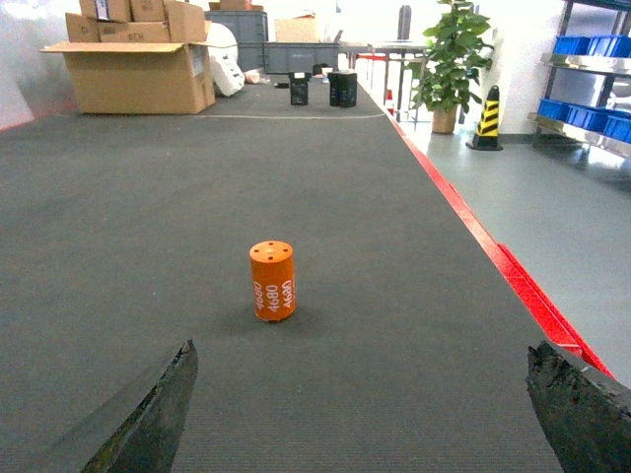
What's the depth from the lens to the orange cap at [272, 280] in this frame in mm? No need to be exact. 398mm
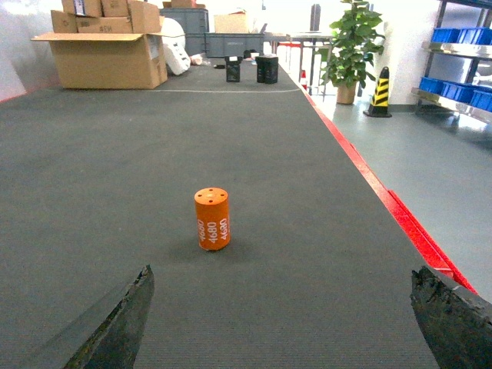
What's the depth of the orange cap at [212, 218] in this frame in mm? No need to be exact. 399mm
